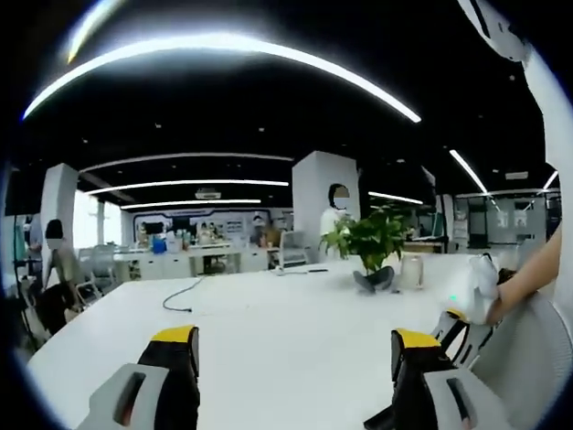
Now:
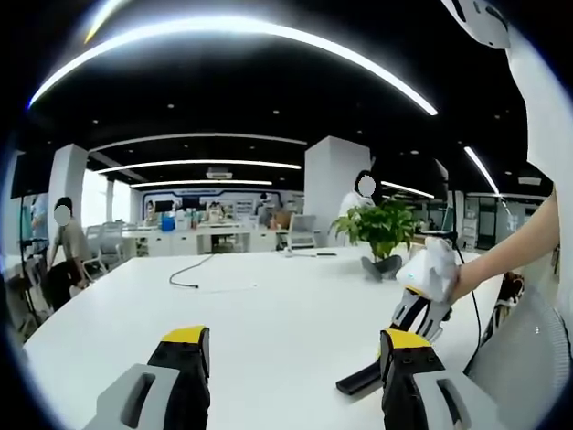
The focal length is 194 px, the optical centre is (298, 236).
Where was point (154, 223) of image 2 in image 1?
[146, 245]
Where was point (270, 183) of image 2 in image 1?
[259, 201]
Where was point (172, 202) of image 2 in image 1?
[162, 224]
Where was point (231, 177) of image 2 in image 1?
[220, 196]
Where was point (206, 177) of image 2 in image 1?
[195, 197]
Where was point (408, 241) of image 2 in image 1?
[399, 250]
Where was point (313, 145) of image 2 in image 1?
[299, 161]
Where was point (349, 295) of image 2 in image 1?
[343, 310]
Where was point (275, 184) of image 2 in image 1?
[264, 202]
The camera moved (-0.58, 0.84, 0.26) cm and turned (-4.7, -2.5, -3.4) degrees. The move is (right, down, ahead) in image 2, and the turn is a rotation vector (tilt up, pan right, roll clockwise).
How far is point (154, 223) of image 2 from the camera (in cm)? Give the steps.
Match in image 1: (146, 245)
Lens distortion: too large to triangulate
Estimated depth: about 392.6 cm
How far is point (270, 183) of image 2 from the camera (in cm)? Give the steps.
Match in image 1: (259, 201)
Lens distortion: small
With the camera's turn undone = (259, 201) rotated by (4.7, 2.5, 3.4) degrees = (270, 183)
Shift in x = 270 - 270 = 0 px, too small to triangulate
Estimated depth: about 538.9 cm
